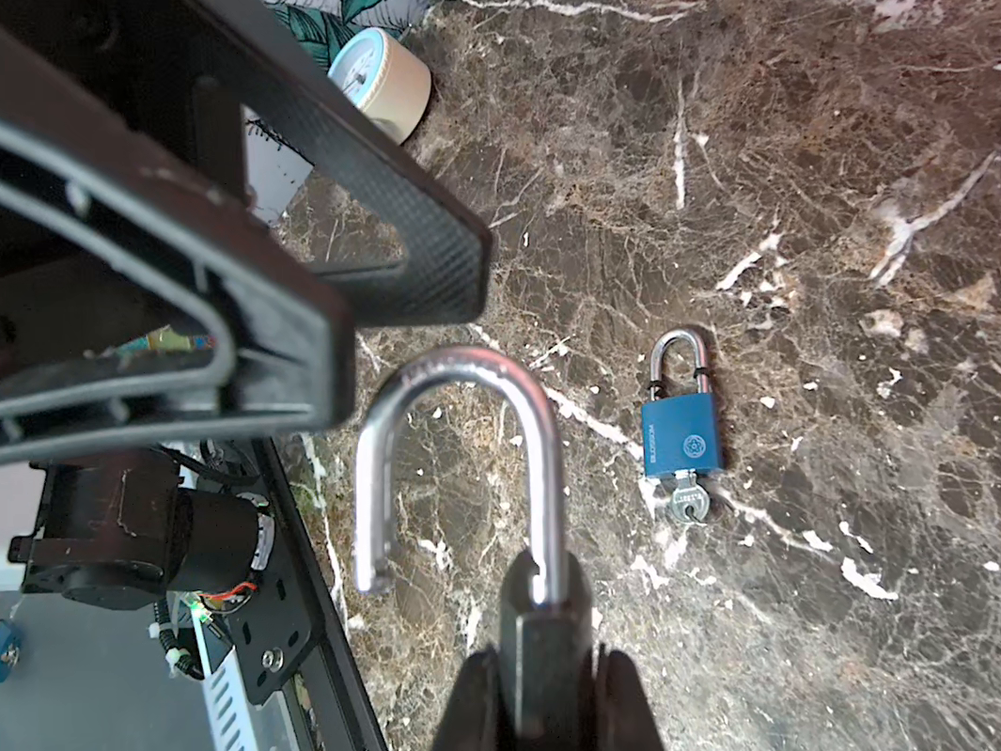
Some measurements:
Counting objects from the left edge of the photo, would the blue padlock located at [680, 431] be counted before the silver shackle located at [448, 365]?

No.

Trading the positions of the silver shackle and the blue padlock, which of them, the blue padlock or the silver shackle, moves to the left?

The blue padlock.

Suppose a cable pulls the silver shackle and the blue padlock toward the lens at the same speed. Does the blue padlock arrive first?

No.

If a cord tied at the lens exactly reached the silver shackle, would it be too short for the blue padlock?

Yes.

